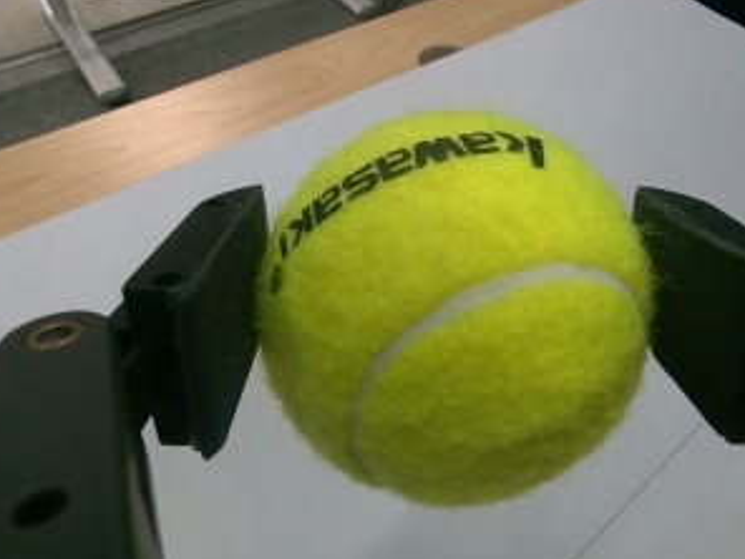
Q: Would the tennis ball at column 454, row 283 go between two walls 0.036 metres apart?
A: no
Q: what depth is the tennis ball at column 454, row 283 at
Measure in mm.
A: 77
